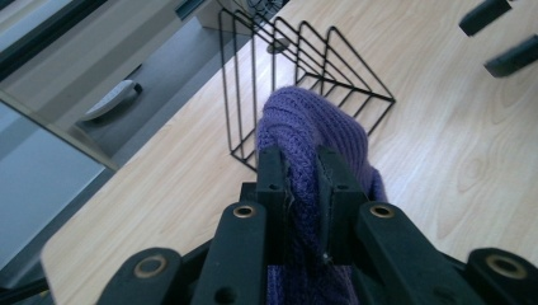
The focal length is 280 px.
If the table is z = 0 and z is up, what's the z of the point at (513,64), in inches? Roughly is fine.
About 4 inches

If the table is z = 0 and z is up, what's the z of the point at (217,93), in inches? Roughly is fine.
About 0 inches

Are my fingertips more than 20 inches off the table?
Nope

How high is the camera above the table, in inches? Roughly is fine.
About 12 inches

